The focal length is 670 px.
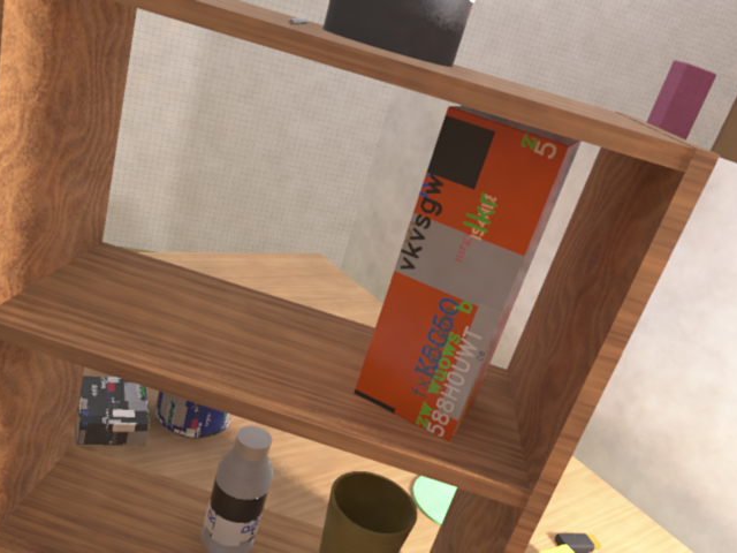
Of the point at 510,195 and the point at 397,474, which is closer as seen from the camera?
the point at 510,195

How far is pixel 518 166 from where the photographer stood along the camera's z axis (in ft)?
1.253

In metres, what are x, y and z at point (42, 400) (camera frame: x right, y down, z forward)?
(-0.270, 0.103, 0.542)

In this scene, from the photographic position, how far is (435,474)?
41.6cm

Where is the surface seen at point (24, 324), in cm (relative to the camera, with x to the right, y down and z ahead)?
(-22.0, 3.1, 42.0)

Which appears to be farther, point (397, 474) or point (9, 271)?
point (397, 474)

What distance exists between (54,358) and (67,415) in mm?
91

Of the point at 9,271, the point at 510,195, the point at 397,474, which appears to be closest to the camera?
the point at 510,195

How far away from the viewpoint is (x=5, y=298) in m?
0.436

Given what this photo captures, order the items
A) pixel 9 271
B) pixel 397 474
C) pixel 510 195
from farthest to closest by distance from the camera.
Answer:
pixel 397 474 → pixel 9 271 → pixel 510 195

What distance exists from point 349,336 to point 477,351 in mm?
145

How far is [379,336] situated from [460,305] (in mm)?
60

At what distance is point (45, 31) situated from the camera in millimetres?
390

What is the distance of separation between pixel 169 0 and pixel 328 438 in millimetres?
265

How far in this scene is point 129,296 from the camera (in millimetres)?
492

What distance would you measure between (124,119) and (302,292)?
191.4 cm

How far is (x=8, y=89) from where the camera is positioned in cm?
37.1

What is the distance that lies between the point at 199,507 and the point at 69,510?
0.374ft

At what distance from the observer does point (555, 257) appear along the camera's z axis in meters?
0.526

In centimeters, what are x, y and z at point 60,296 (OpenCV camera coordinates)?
(-21.7, 1.4, 46.3)

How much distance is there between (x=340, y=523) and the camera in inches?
20.59

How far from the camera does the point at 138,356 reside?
0.425 meters
